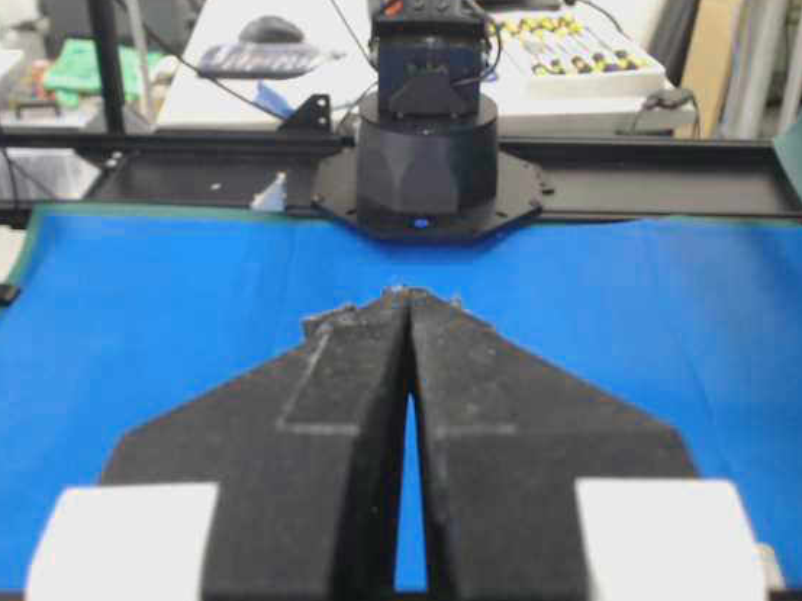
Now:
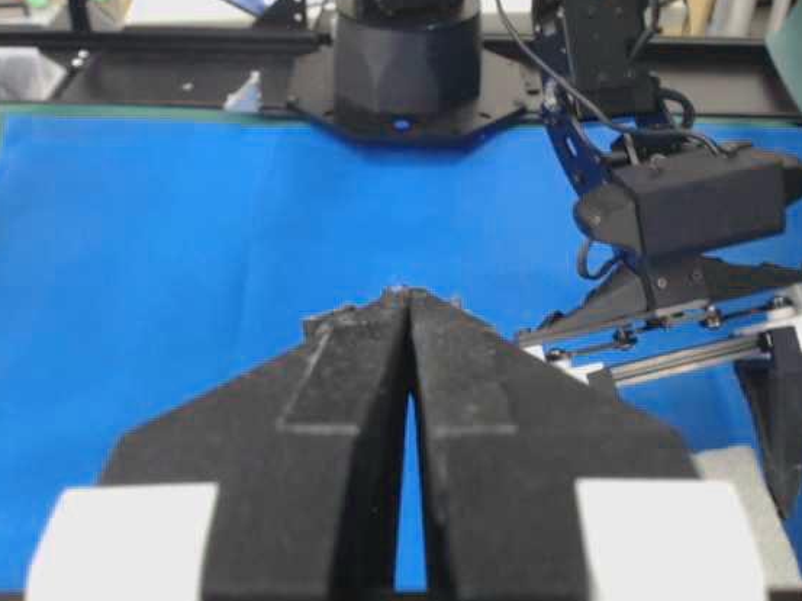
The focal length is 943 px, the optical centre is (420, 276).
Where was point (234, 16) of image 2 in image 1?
[261, 119]
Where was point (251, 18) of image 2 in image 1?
[277, 121]
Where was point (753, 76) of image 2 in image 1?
[762, 177]
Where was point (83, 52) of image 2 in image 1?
[117, 154]
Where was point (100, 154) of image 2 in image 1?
[132, 250]
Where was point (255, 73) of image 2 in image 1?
[281, 174]
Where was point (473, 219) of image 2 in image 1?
[491, 315]
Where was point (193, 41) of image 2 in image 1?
[222, 143]
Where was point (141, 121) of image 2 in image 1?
[171, 219]
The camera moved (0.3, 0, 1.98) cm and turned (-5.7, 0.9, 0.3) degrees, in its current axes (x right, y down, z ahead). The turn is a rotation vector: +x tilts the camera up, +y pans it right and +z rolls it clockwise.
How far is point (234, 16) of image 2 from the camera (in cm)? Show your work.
Match in image 1: (261, 119)
Lens distortion: small
With the camera's turn undone = (261, 119) rotated by (5.7, -0.9, -0.3) degrees = (241, 21)
Parallax in x = 241 - 234 = 7 px, too small to triangulate
Depth: about 100.0 cm
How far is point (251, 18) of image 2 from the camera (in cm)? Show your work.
Match in image 1: (277, 121)
Lens distortion: small
With the camera's turn undone = (277, 121) rotated by (5.7, -0.9, -0.3) degrees = (257, 23)
Parallax in x = 257 - 251 = 6 px, too small to triangulate
Depth: about 100.1 cm
